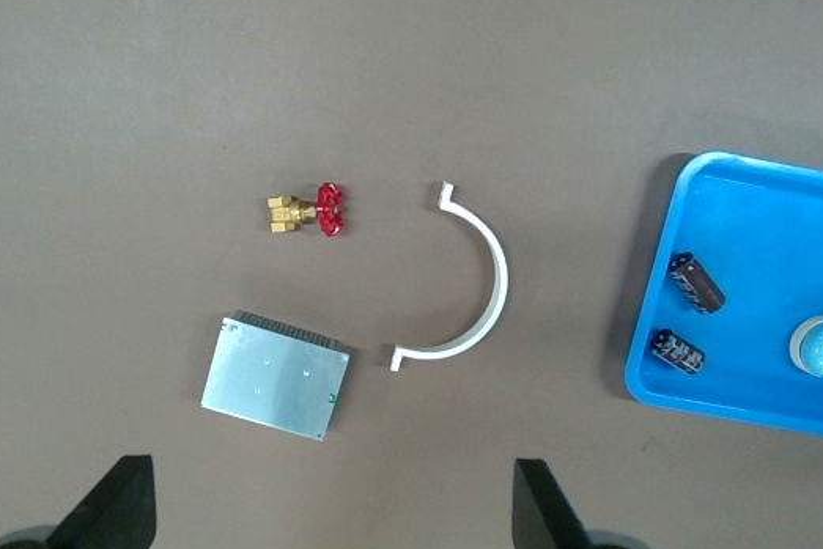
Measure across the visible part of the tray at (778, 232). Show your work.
Actual span ≈ 26.4 cm
Opposite edges: (744, 421), (790, 166)
Span in the image = sqrt((790 - 744)^2 + (421 - 166)^2) = 259 px
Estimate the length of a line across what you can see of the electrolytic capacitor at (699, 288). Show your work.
Actual span ≈ 6.9 cm
Opposite edges: (674, 256), (717, 311)
Span in the image = sqrt((717 - 674)^2 + (311 - 256)^2) = 70 px
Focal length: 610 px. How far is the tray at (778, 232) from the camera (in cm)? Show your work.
Distance = focal length * actual span / span in the image = 610 * 26.4 / 259 = 62.2 cm
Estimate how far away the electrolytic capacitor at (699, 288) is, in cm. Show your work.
Distance = focal length * actual span / span in the image = 610 * 6.9 / 70 = 60.1 cm
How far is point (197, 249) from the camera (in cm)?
62.4
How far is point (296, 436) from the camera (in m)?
0.662
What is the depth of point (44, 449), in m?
0.662
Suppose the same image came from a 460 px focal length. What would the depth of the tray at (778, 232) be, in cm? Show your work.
Distance = focal length * actual span / span in the image = 460 * 26.4 / 259 = 46.9 cm
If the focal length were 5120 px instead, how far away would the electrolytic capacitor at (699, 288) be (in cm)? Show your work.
Distance = focal length * actual span / span in the image = 5120 * 6.9 / 70 = 504.7 cm
